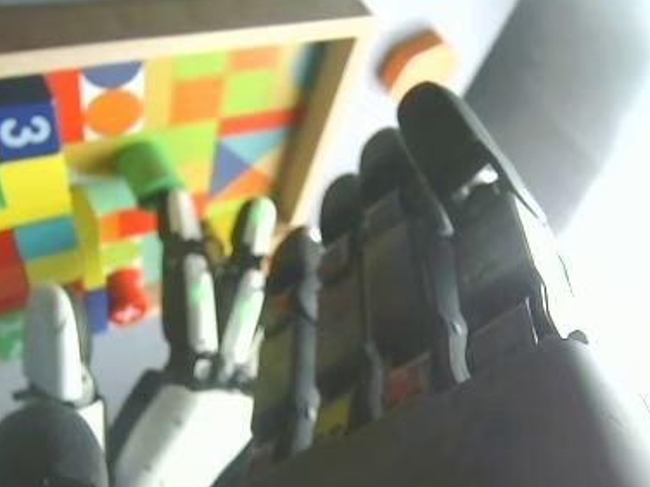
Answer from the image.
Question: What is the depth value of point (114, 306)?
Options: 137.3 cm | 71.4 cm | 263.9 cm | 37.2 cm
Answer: 37.2 cm

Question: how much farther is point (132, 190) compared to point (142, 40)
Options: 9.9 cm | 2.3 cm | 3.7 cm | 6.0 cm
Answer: 6.0 cm

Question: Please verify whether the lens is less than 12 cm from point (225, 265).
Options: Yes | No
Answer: No

